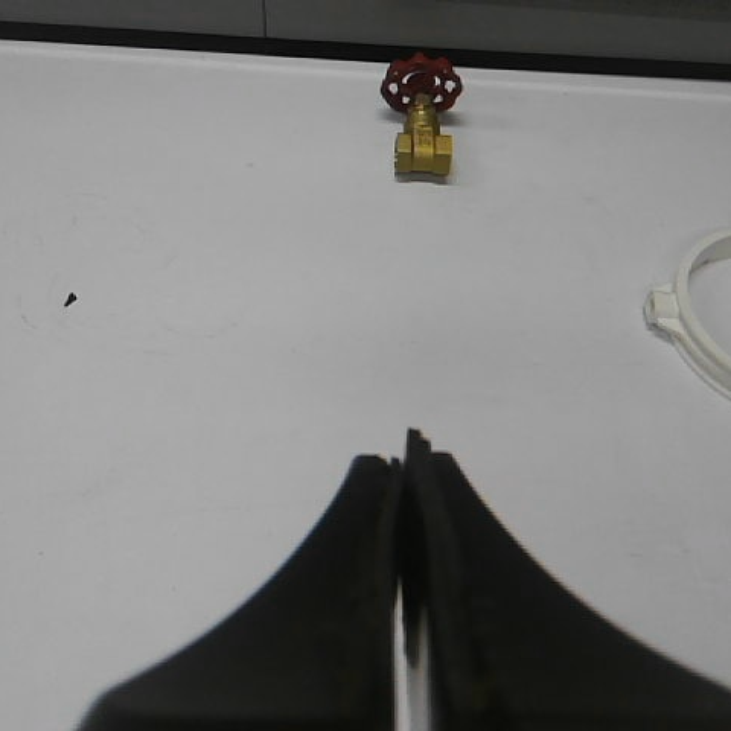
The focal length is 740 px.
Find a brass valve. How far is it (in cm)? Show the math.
Position in the image: (421, 87)
Edge pixels: (409, 171), (426, 56)
Span in the image = √((426 - 409)² + (171 - 56)²) = 116 px
Real span ≈ 7.4 cm
Distance = focal length · real span / span in the image = 740 · 7.4 / 116 = 47.2 cm
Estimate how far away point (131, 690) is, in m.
0.060
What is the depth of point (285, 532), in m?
0.326
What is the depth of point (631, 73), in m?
0.553
